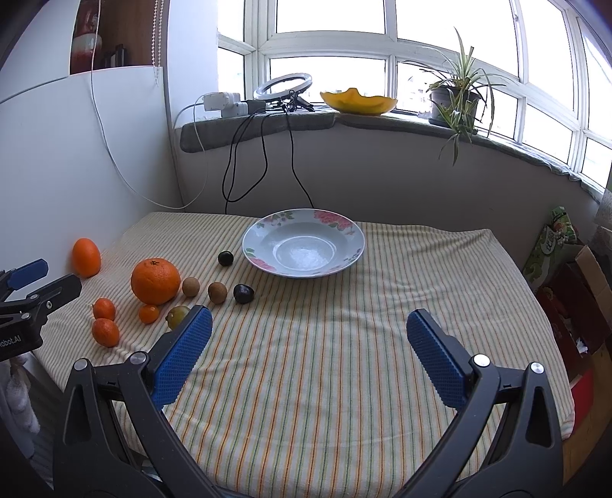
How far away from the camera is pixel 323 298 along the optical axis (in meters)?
0.29

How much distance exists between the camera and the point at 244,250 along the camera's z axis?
0.32 m

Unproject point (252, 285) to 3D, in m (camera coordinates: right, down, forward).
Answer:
(-0.075, 0.059, 0.309)

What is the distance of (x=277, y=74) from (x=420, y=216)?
1.10 m

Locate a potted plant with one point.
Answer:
(457, 99)

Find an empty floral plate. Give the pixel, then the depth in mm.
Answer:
[267, 234], 379 mm

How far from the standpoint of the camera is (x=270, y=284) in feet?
1.02

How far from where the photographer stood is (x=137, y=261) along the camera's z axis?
346mm

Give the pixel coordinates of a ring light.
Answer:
(283, 86)

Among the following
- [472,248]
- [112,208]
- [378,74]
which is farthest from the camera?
[378,74]

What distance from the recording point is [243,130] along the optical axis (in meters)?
0.50

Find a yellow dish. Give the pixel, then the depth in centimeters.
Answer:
[358, 101], 44.1 centimeters

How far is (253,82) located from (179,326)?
1.33 m

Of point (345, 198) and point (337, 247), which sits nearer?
point (337, 247)

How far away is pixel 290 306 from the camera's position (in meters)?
0.28

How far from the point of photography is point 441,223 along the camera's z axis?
1.844ft

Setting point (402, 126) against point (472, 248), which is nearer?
point (472, 248)

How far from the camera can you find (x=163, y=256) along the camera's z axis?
0.36 m

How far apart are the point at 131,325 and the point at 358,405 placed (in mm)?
287

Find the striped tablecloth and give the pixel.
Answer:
(325,364)

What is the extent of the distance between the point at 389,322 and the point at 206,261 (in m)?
0.28

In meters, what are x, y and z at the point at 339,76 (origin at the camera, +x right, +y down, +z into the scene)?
(0.172, -0.886, 1.029)
